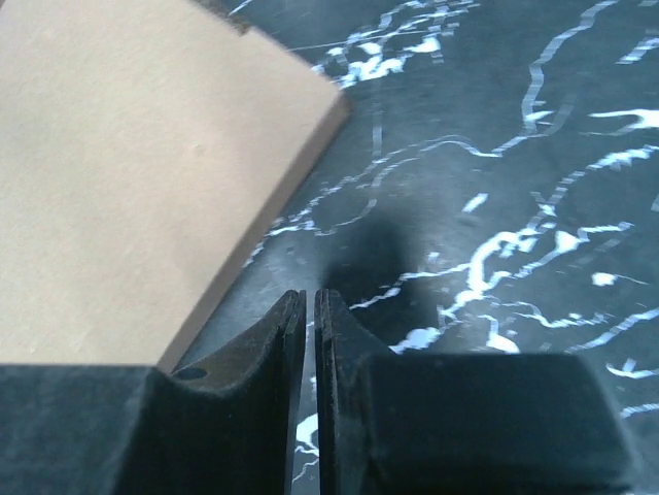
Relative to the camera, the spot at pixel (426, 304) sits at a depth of 17.3 centimeters.
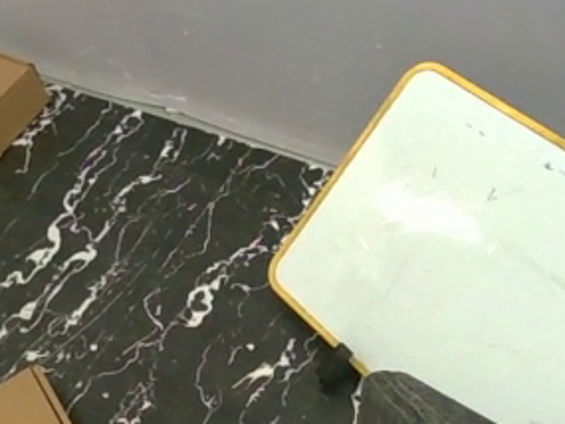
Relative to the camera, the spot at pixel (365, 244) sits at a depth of 60.3 centimeters.
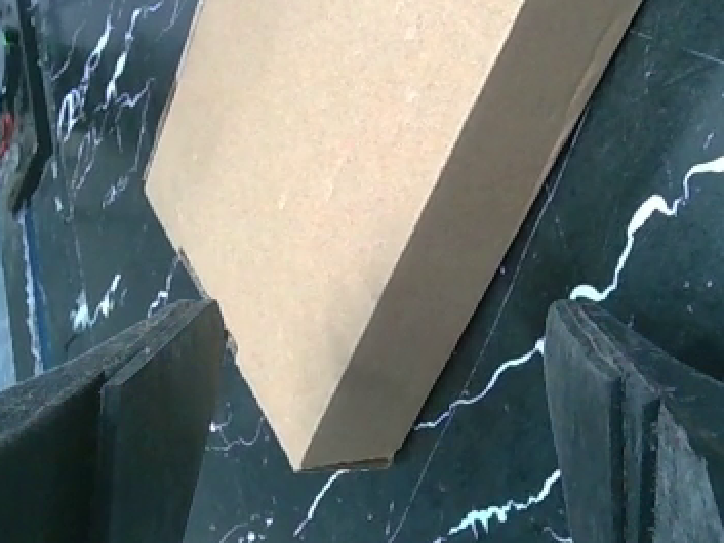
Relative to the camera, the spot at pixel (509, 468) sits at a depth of 18.3 centimeters.
